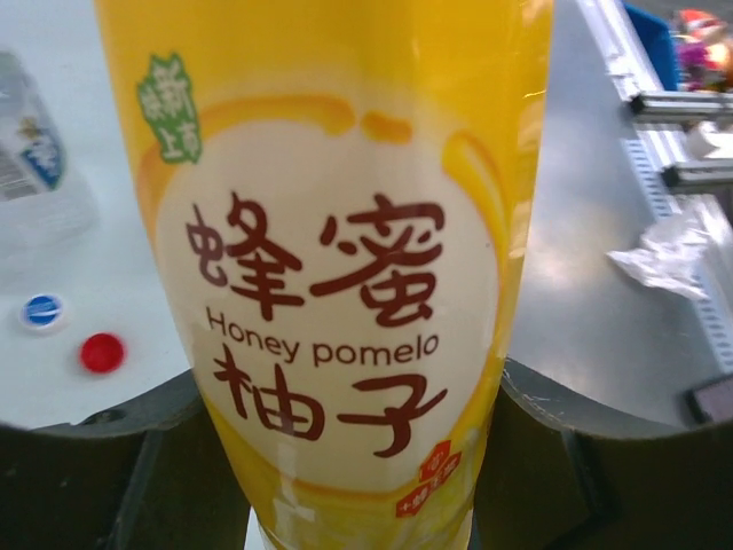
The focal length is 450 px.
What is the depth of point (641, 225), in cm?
58.4
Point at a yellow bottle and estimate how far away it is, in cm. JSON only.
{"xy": [332, 151], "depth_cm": 5.0}
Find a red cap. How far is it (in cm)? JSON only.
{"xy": [103, 350], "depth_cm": 35.9}
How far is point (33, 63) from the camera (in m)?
0.434
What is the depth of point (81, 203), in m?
0.365
